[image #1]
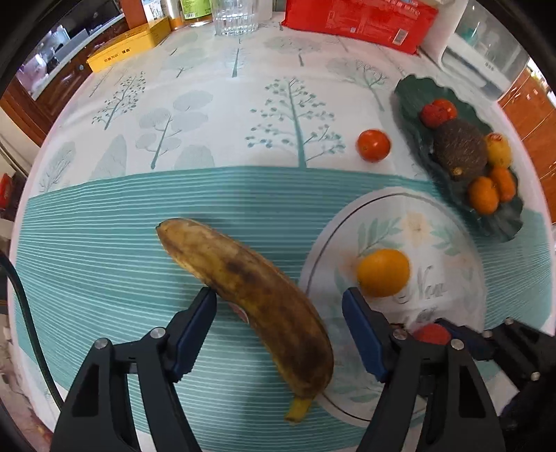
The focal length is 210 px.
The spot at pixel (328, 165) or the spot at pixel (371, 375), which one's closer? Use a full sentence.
In this photo, of the spot at pixel (371, 375) and the spot at pixel (328, 165), the one closer to the camera is the spot at pixel (371, 375).
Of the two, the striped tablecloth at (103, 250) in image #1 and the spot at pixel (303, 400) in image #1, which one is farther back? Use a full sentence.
Between the spot at pixel (303, 400) in image #1 and the striped tablecloth at (103, 250) in image #1, the one that lies farther from the camera is the striped tablecloth at (103, 250) in image #1.
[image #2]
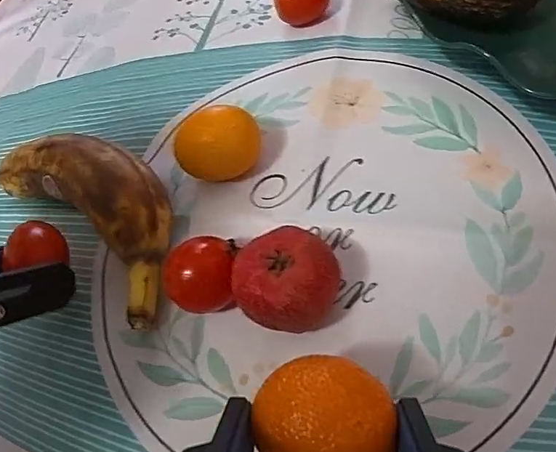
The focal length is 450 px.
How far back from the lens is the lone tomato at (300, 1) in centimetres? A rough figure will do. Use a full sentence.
The camera sees the lone tomato at (300, 1) at a depth of 21 centimeters.
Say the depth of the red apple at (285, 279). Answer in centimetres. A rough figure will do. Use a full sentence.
The camera sees the red apple at (285, 279) at a depth of 13 centimeters.
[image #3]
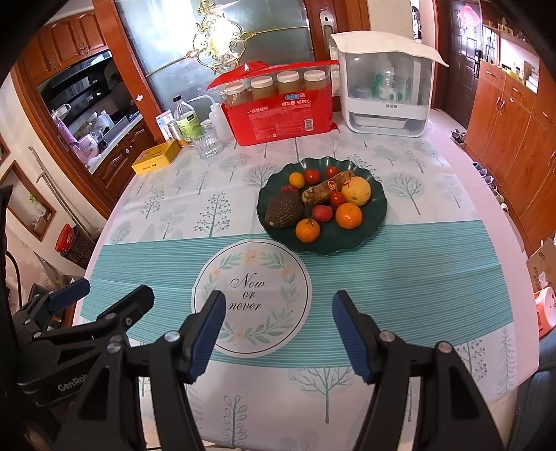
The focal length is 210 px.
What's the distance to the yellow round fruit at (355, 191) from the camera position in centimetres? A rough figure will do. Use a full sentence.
The yellow round fruit at (355, 191) lies at roughly 34 centimeters from the camera.
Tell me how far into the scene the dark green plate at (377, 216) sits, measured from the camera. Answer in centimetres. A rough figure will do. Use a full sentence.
The camera sees the dark green plate at (377, 216) at a depth of 33 centimeters.
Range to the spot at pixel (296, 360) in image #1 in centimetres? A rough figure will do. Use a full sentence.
The spot at pixel (296, 360) in image #1 sits 9 centimeters from the camera.
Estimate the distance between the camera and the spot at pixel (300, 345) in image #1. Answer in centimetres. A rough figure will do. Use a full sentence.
The image puts the spot at pixel (300, 345) in image #1 at a depth of 9 centimeters.
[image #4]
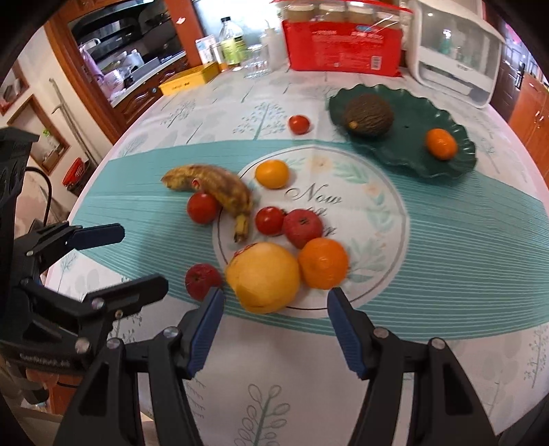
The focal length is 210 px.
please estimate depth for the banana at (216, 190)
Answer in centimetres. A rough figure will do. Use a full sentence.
The estimated depth of the banana at (216, 190) from the camera is 20 centimeters.
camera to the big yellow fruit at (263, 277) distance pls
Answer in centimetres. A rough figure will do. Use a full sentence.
The depth of the big yellow fruit at (263, 277) is 13 centimeters.
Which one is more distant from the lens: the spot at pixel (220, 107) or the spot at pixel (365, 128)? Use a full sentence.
For the spot at pixel (220, 107) versus the spot at pixel (365, 128), the deeper object is the spot at pixel (220, 107).
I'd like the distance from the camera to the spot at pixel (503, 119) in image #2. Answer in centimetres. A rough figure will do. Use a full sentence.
The depth of the spot at pixel (503, 119) in image #2 is 17 centimeters.
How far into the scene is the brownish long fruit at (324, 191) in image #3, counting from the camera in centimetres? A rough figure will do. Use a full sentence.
The z-distance from the camera to the brownish long fruit at (324, 191) in image #3 is 35 centimeters.
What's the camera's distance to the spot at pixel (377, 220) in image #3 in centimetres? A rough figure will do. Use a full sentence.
The spot at pixel (377, 220) in image #3 sits 33 centimeters from the camera.
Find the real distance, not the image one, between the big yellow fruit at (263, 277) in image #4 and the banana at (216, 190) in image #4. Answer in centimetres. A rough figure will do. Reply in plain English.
Straight-line distance, the big yellow fruit at (263, 277) in image #4 to the banana at (216, 190) in image #4: 11 centimeters.
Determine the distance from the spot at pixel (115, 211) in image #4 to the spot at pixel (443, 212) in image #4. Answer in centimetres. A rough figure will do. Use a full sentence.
The distance of the spot at pixel (115, 211) in image #4 from the spot at pixel (443, 212) in image #4 is about 46 centimeters.
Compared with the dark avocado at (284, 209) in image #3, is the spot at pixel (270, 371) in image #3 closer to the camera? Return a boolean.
True
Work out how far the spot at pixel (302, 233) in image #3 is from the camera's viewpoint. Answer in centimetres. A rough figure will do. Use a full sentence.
The image puts the spot at pixel (302, 233) in image #3 at a depth of 33 centimeters.
